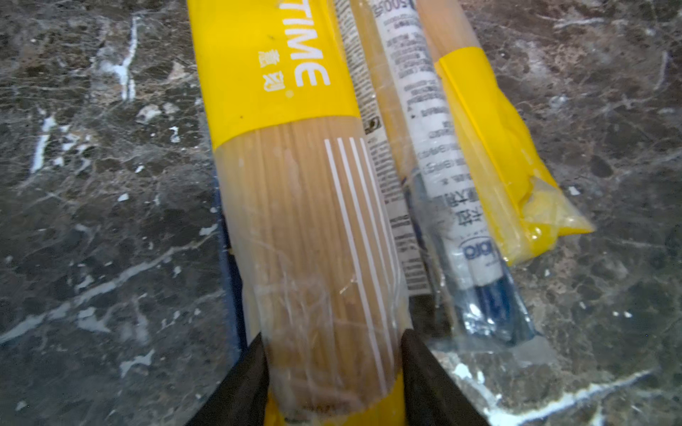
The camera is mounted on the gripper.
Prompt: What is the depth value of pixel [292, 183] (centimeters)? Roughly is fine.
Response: It's about 9 cm away.

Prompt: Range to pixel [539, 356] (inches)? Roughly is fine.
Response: That's 6 in.

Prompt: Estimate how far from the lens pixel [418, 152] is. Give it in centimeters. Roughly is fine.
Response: Looks like 12 cm.

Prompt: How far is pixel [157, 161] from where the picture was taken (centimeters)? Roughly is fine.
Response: Around 16 cm.

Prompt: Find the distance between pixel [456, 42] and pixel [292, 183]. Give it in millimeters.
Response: I get 146 mm.

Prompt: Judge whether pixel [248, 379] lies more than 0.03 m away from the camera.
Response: Yes

